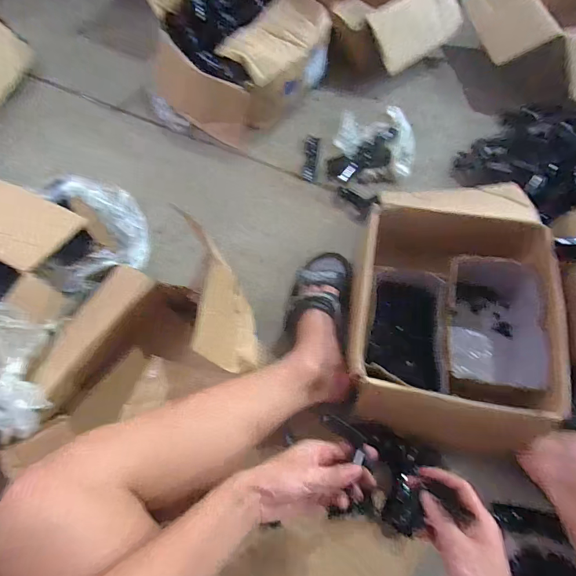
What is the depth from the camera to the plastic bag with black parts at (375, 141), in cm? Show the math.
Opposite edges: (326, 160), (413, 160)
True size across the view ≈ 20.2 cm
Size in the image = 413 - 326 = 87 px
Focal length ≈ 370 px
Distance from the camera = focal length * true size / size in the image = 370 * 20.2 / 87 = 85.9 cm
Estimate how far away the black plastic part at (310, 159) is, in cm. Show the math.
Opposite edges: (313, 135), (308, 182)
True size across the view ≈ 10.8 cm
Size in the image = sqrt((313 - 308)^2 + (182 - 135)^2) = 47 px
Distance from the camera = focal length * true size / size in the image = 370 * 10.8 / 47 = 85.0 cm
